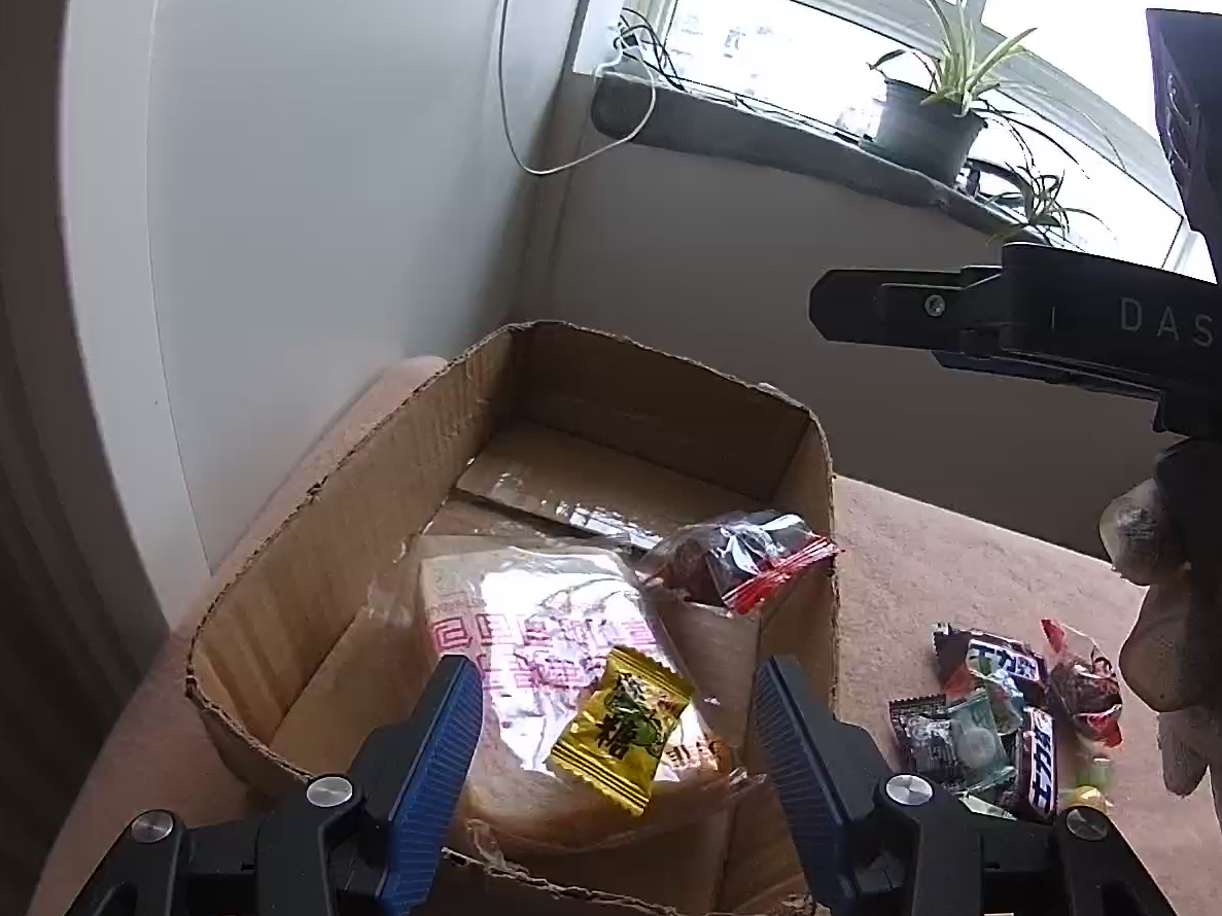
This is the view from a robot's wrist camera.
Range to the cardboard box at (x=554, y=427)?
(A) 35.3 cm
(B) 67.3 cm
A
What's the actual width across the yellow candy packet at (x=611, y=747)?
(A) 2.5 cm
(B) 4.4 cm
A
Let me check the distance from the yellow candy packet at (x=611, y=747) to the potted plant at (x=926, y=130).
(A) 133.9 cm
(B) 217.5 cm
(C) 82.4 cm
C
Order the potted plant at (x=926, y=130) and the yellow candy packet at (x=611, y=747) by distance to the camera: which is closest?
(A) the potted plant
(B) the yellow candy packet
B
